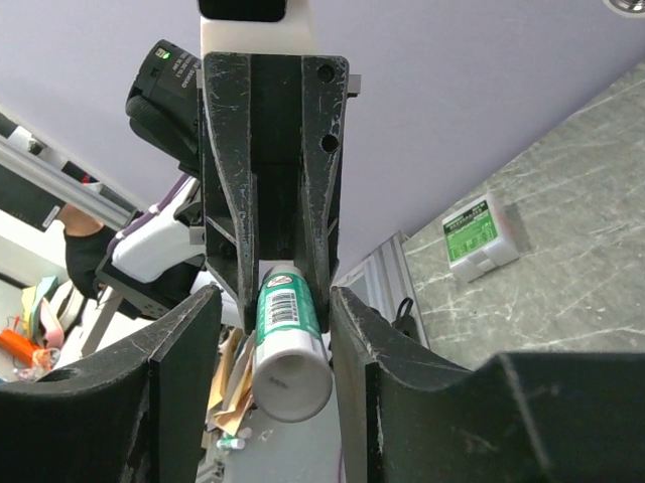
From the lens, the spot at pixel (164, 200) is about 422mm away.
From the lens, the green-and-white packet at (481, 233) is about 625mm away.
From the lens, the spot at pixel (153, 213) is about 432mm away.
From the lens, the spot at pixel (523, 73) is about 668mm away.
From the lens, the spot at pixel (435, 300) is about 683mm away.
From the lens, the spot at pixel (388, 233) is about 851mm away.
